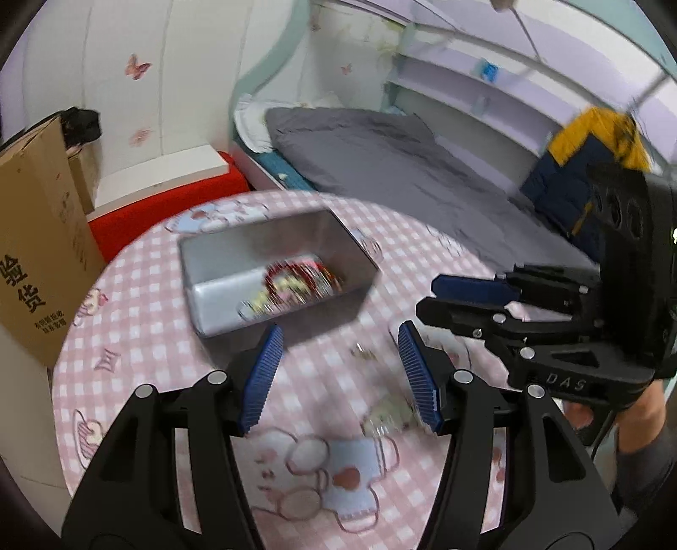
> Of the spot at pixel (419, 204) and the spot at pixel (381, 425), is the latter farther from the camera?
No
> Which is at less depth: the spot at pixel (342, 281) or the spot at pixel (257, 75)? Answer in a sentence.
Weighing the spot at pixel (342, 281) against the spot at pixel (257, 75) for camera distance, the nearer is the spot at pixel (342, 281).
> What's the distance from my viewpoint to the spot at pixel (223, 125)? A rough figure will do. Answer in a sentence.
Seen from the camera, the spot at pixel (223, 125) lies at a depth of 45 in.
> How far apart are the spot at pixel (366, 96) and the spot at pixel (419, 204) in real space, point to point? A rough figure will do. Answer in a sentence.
In the real scene, the spot at pixel (366, 96) and the spot at pixel (419, 204) are separated by 47 in, point to point.
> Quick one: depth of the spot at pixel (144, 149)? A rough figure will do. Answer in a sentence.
Along the camera's viewing axis, the spot at pixel (144, 149) is 36 in out.
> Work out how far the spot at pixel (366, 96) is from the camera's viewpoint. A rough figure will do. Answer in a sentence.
The camera sees the spot at pixel (366, 96) at a depth of 62 in.
